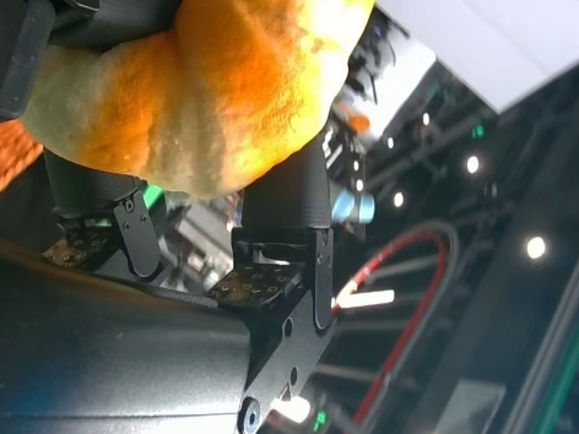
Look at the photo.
Camera distance of the surface at (x=574, y=81)? Reply in plain English.

The depth of the surface at (x=574, y=81) is 4.47m.

Depth reading at the surface at (x=509, y=158)? Reply in plain English.

Looking through the camera, the surface at (x=509, y=158) is about 4.67m away.

Judging from the image, how far is the surface at (x=534, y=260) from the surface at (x=494, y=36)? Reply in plain English.

From the surface at (x=534, y=260) to the surface at (x=494, y=36) it is 1.87m.

I'm trying to tell which is farther from the camera, the surface at (x=534, y=260) or the surface at (x=445, y=231). Reply in plain English.

Given the surface at (x=534, y=260) and the surface at (x=445, y=231), the farther one from the lens is the surface at (x=445, y=231).

Tell me the distance from the viewpoint to the surface at (x=494, y=36). Reply in plain English.

The surface at (x=494, y=36) is at a depth of 2.40m.

Depth of the surface at (x=561, y=370) from the viewer? Reply in plain English.

From the viewpoint of this photo, the surface at (x=561, y=370) is 2.77m away.

